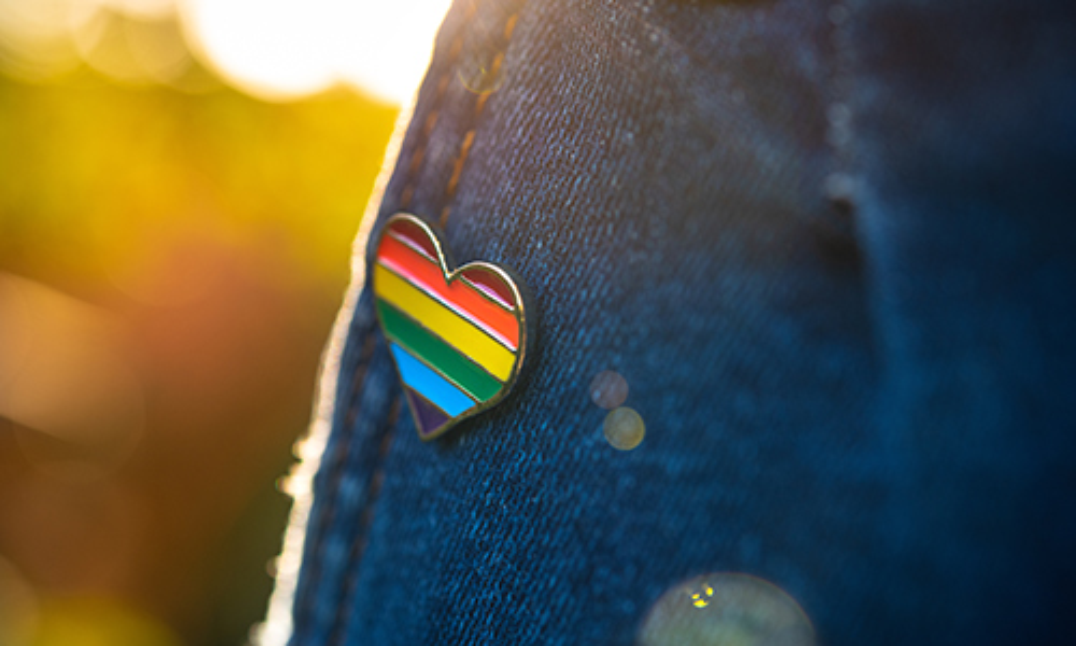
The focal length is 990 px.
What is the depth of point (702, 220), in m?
0.090
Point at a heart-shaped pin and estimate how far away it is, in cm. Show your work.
Pixel: (446, 326)
Endpoints: (403, 214), (478, 412)
Span in pixels = sqrt((478 - 403)^2 + (412 - 214)^2) = 212 px
Real span: about 2.3 cm
Depth = focal length * real span / span in pixels = 990 * 2.3 / 212 = 10.7 cm
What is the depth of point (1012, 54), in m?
0.073
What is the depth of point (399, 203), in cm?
11.5
